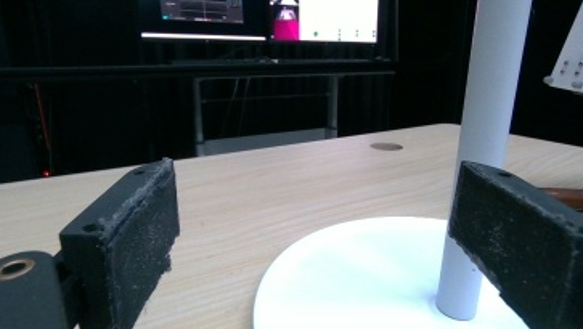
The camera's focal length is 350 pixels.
Question: From the camera, how far is point (301, 119) in inches?
Answer: 64.2

Question: From the camera, how far is the pole near (492, 125) in inches?
Answer: 5.9

Question: From the camera, how far is point (415, 239) in inches?
Answer: 9.9

Question: From the camera, how far is point (330, 257) in inches?
Answer: 9.1

